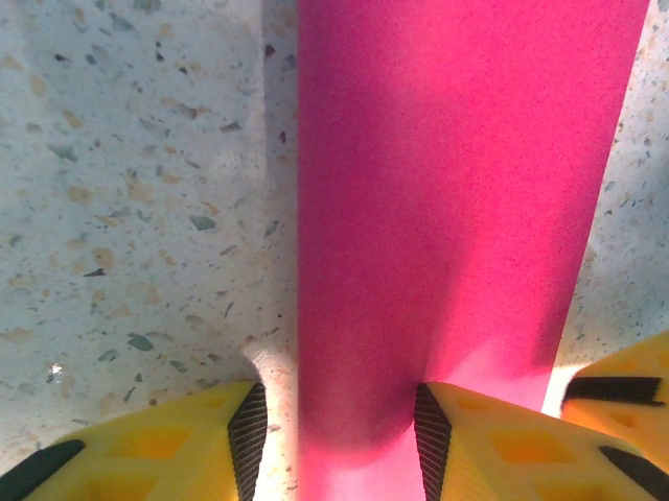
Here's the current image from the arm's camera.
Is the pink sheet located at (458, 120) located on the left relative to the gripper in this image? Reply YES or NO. NO
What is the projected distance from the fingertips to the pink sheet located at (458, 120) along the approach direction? 1.5 cm
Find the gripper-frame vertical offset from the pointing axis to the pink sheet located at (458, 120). up by 5.9 cm
